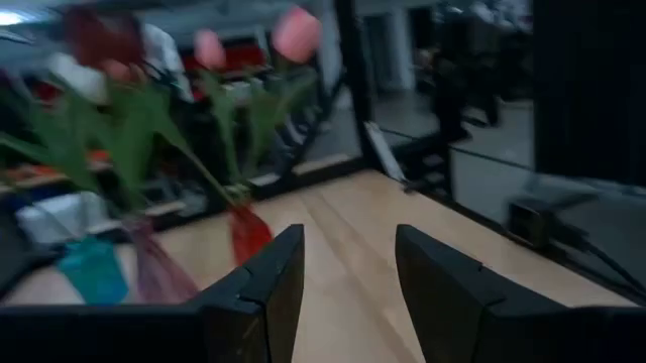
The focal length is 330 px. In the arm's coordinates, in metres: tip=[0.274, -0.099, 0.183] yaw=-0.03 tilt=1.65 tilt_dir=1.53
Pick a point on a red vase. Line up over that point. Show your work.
Red vase: at (252, 237)
Where the gripper would land: below the picture
Error right in the picture: about -0.125 m
Error up in the picture: about 0.275 m
Picture right, in the arm's axes = (cos(yaw), sin(yaw)) = (cos(-0.03), sin(-0.03)) = (1.000, -0.030)
Picture up, in the arm's axes = (-sin(yaw), cos(yaw)) = (0.030, 1.000)
Move = error right * picture right + error up * picture up = -0.125 * (1.000, -0.030) + 0.275 * (0.030, 1.000) = (-0.117, 0.279) m
New position = tip + move = (0.274, -0.099) + (-0.117, 0.279) = (0.157, 0.180) m
Distance to move = sqrt((-0.117)^2 + 0.279^2) = 0.303 m
Lined up before the move (within 0.02 m)? 0.303 >= 0.02, so no
